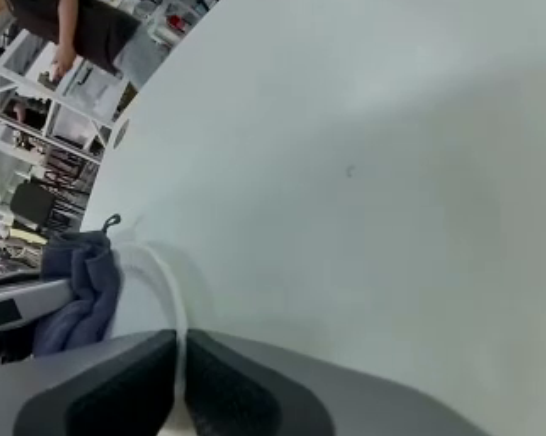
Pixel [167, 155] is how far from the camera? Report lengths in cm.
About 23.9 cm.
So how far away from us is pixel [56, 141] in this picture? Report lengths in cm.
About 150.1 cm.
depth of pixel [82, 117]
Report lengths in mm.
About 1433 mm.
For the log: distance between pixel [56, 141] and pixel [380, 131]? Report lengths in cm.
About 230.9 cm.
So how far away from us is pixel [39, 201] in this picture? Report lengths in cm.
About 186.3 cm.
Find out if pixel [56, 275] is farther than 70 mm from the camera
Yes.
